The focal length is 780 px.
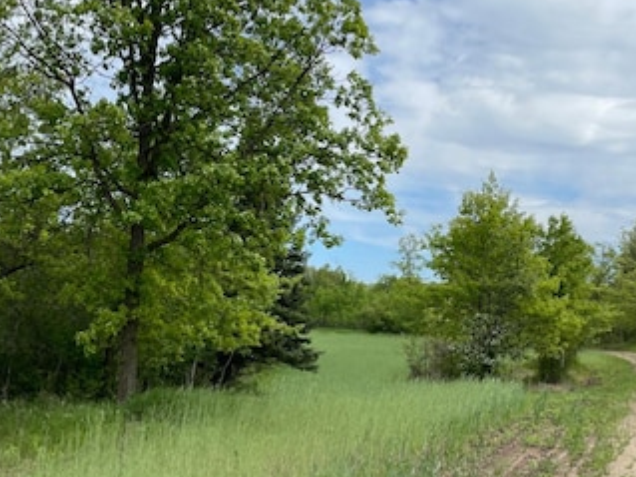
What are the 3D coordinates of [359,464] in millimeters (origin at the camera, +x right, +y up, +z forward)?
(430, -2310, 7790)

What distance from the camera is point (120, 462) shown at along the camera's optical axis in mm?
7570

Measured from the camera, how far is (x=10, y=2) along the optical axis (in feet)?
45.8

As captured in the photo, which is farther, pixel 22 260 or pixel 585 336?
pixel 585 336

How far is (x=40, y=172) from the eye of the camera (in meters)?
12.9

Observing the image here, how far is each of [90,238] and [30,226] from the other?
4.80 ft

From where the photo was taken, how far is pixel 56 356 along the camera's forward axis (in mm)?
20064

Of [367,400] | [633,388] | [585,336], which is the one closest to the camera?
[367,400]

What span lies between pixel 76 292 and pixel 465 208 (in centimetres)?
1535

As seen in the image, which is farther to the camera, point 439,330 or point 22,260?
point 439,330

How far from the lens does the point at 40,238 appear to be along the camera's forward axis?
1709 cm

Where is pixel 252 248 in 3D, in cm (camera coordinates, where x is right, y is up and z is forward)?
(-121, -21, 1463)

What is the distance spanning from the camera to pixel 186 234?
13.6 metres

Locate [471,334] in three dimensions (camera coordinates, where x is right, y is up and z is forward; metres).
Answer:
(5.14, -3.21, 25.57)

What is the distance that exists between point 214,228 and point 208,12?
3590 millimetres

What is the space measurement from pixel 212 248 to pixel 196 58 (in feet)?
10.4

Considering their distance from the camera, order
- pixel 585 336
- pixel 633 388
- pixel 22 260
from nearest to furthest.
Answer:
pixel 22 260
pixel 633 388
pixel 585 336

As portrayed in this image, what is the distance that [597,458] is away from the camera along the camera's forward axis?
1076 centimetres

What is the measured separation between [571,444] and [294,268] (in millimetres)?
14973

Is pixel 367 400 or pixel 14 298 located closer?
pixel 367 400

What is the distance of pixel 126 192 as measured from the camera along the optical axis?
46.2ft

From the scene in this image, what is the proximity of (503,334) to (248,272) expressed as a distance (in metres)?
12.6

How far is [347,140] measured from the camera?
14300 mm
